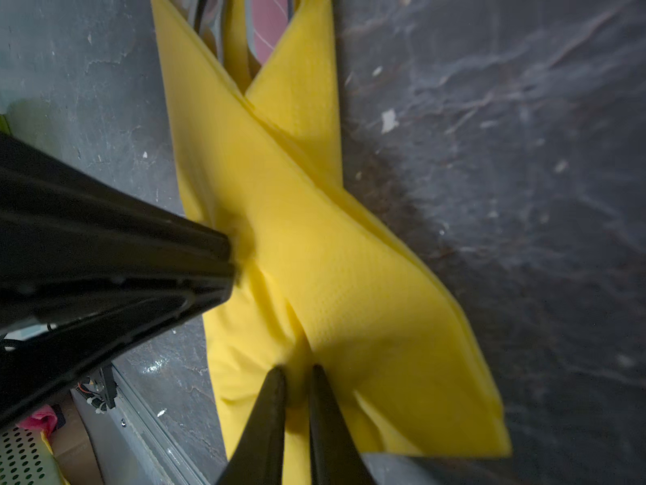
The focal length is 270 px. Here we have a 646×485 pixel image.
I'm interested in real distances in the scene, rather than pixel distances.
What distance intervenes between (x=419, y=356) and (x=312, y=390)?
0.108 ft

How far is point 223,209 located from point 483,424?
8.9cm

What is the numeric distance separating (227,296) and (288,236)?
0.095ft

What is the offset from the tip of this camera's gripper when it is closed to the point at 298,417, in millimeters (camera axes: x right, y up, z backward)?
(2, -7, 5)

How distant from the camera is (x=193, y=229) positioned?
7.8 cm

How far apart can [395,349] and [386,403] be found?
1.7 centimetres

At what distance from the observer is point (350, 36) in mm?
66

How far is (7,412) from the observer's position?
0.196 feet

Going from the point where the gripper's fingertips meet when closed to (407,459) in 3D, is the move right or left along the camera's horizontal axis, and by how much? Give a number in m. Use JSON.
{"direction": "right", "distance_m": 0.036}

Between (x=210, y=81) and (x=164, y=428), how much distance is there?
0.27 m

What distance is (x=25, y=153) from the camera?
0.06 meters

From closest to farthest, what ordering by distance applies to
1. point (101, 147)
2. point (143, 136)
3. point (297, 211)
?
point (297, 211), point (143, 136), point (101, 147)

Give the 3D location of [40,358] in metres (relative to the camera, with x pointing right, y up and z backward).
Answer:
(-0.075, -0.029, -0.066)

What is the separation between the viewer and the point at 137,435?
0.956 ft

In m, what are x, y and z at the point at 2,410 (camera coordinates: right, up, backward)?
(-0.077, -0.038, -0.059)

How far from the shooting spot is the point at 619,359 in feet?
0.18

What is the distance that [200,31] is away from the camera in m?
0.09

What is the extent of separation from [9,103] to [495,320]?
0.53m

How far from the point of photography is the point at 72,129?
7.59 inches

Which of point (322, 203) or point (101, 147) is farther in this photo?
point (101, 147)

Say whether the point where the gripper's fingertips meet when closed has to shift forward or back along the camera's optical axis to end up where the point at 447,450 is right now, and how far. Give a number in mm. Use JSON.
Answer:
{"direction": "back", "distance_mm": 20}

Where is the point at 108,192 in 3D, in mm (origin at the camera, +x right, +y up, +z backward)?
(-56, 12, -65)

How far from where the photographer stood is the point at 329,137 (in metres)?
0.07

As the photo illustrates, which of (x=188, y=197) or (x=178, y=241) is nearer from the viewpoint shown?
(x=178, y=241)

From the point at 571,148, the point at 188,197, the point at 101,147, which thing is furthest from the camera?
the point at 101,147

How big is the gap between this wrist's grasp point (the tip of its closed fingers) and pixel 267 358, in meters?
0.01

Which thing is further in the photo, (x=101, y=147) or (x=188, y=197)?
(x=101, y=147)
